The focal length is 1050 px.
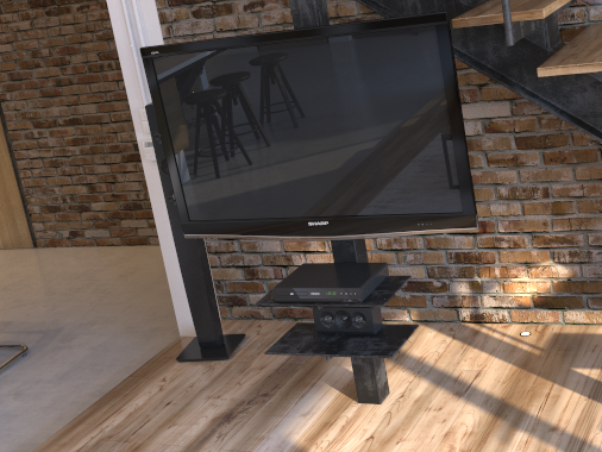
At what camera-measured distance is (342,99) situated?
3.64 meters

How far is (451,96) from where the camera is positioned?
3462 millimetres

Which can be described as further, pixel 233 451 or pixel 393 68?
pixel 233 451

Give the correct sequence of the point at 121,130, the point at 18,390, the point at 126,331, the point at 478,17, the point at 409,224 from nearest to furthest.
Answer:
the point at 478,17
the point at 409,224
the point at 18,390
the point at 126,331
the point at 121,130

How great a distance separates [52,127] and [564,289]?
4471 mm

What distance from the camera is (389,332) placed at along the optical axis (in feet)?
13.0

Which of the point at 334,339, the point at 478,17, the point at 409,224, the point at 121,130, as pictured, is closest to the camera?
the point at 478,17

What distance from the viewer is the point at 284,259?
512 centimetres

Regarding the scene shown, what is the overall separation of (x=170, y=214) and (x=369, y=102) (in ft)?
4.96

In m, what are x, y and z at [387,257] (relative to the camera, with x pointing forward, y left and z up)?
(4.87, -0.40, -0.15)

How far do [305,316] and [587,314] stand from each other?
1379mm

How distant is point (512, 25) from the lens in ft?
10.7

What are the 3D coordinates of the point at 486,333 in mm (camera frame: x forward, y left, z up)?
(4654, -821, -477)

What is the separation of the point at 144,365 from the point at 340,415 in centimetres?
146

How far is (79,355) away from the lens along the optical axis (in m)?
5.84

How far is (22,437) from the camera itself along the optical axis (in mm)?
4951

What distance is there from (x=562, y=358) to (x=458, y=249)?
0.71 m

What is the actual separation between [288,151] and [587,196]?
1360 millimetres

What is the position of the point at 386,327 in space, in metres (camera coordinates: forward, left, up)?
(4.00, -0.32, -0.39)

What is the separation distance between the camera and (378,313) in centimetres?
398

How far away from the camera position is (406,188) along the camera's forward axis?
3661 millimetres

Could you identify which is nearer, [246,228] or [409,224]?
[409,224]

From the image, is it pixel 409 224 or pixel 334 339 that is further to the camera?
pixel 334 339
